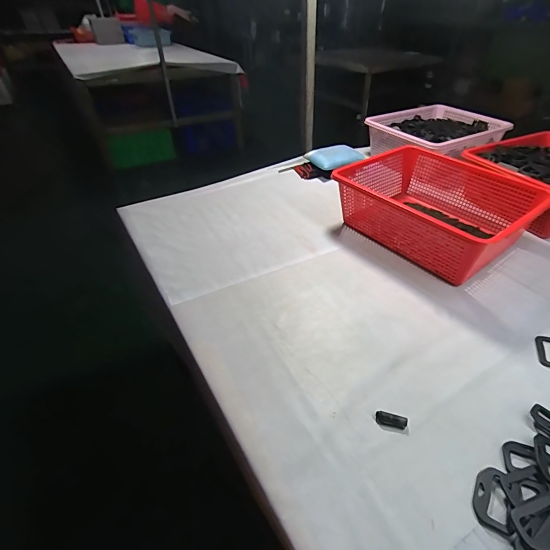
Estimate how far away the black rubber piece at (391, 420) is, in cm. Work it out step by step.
Endpoints: (375, 416), (407, 424)
True span ≈ 4.4 cm
Apparent span = sqrt((407 - 375)^2 + (424 - 416)^2) = 33 px
Focal length ≈ 340 px
Distance from the camera = focal length * true span / apparent span = 340 * 4.4 / 33 = 45.3 cm
